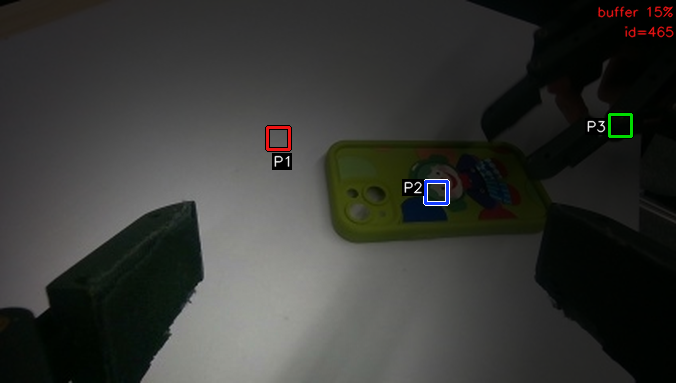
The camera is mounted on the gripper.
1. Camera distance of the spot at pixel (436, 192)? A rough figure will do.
0.23 metres
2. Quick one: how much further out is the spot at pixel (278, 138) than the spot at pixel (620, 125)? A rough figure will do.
0.08 metres
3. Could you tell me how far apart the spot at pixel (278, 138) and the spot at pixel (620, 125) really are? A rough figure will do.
0.20 metres
